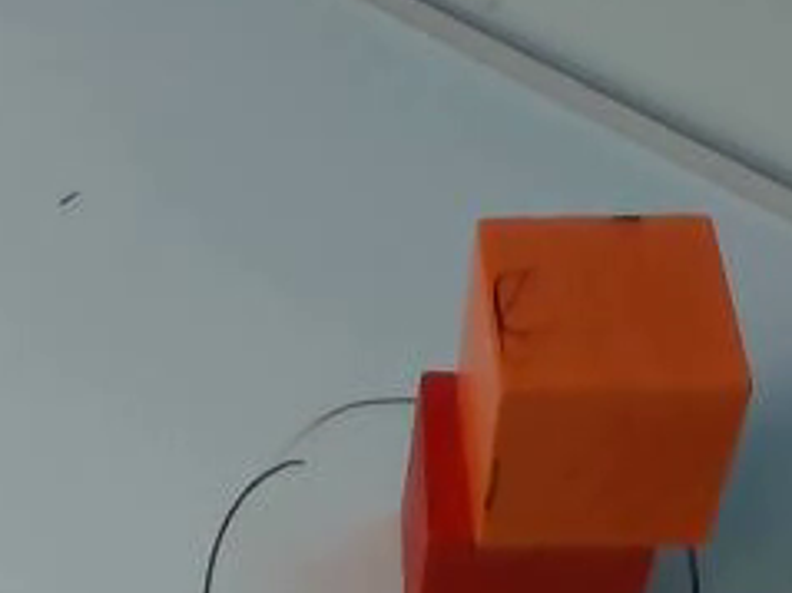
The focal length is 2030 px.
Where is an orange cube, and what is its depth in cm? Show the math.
Position in the image: (604, 362)
Edges: (606, 220), (606, 544)
Size in the image = 544 - 220 = 324 px
Actual size ~ 6.9 cm
Distance = focal length * actual size / size in the image = 2030 * 6.9 / 324 = 43.2 cm
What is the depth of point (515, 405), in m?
0.406
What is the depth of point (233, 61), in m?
0.643
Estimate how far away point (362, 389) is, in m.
0.544
